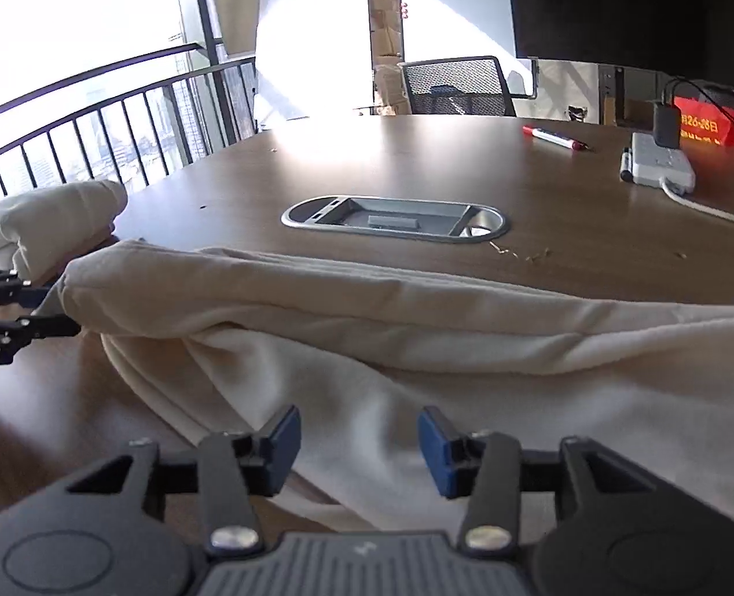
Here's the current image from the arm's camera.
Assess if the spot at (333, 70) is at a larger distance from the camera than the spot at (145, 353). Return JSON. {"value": true}
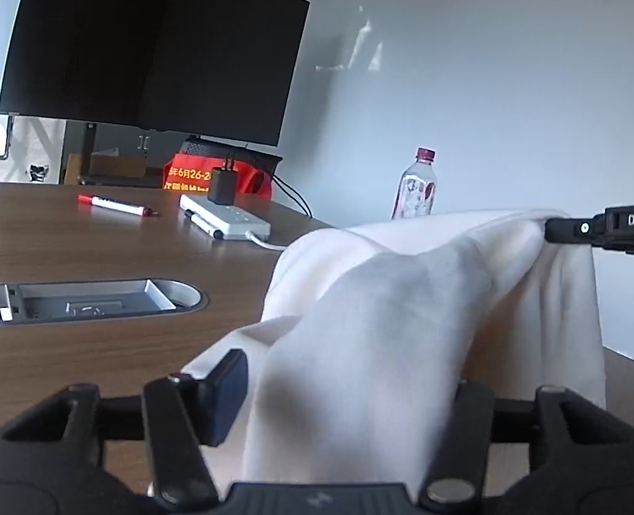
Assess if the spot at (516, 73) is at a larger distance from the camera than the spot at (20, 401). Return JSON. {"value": true}
